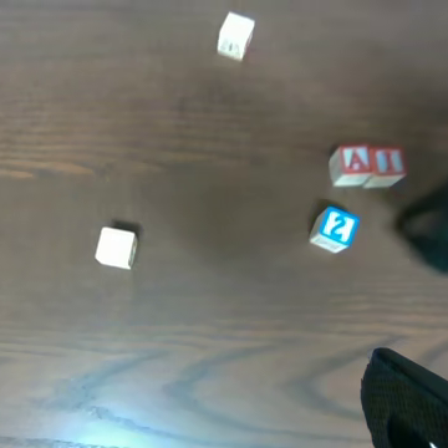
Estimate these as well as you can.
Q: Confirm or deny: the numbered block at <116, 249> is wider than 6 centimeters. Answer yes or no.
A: No
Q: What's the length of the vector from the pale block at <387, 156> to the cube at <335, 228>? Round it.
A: About 9 centimeters
